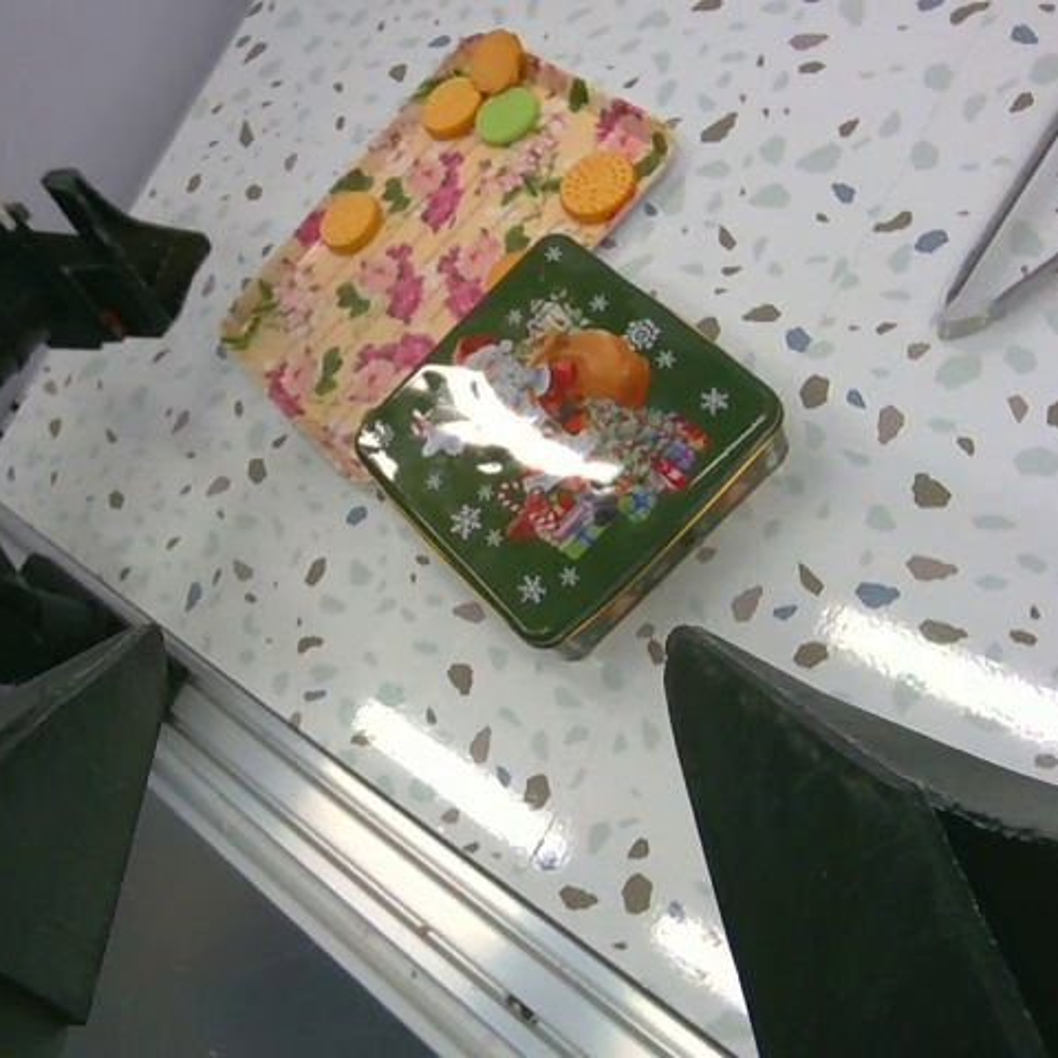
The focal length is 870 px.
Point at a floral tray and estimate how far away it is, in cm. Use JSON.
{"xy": [331, 329], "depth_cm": 62.0}
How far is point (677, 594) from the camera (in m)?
0.458
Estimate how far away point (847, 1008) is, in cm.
8.7
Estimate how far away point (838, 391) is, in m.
0.450
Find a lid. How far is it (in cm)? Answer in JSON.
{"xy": [571, 428], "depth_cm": 44.0}
